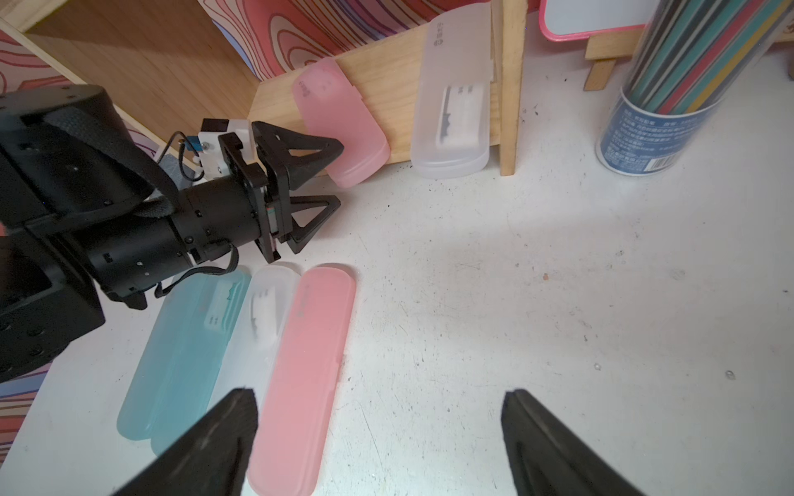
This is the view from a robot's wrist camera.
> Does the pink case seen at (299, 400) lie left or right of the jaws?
Left!
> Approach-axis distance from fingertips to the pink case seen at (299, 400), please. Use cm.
Roughly 13.3 cm ahead of the tips.
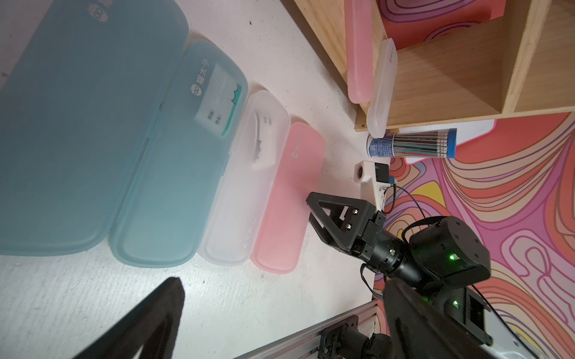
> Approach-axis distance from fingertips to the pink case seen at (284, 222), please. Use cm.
Roughly 19.0 cm ahead of the tips.
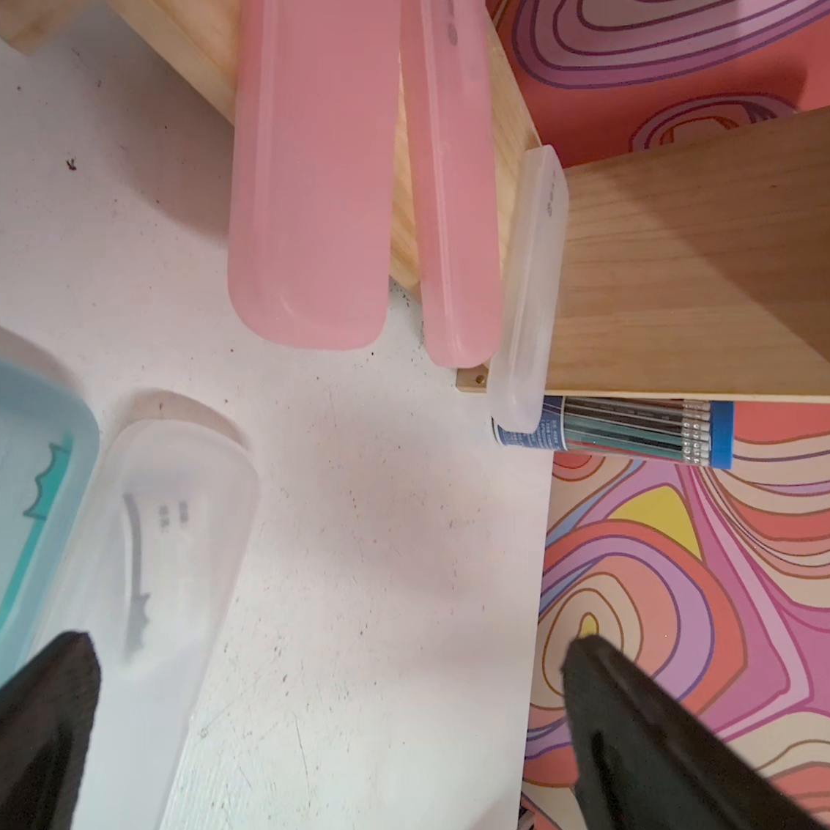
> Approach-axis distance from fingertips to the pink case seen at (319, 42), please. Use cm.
Roughly 14.4 cm ahead of the tips.
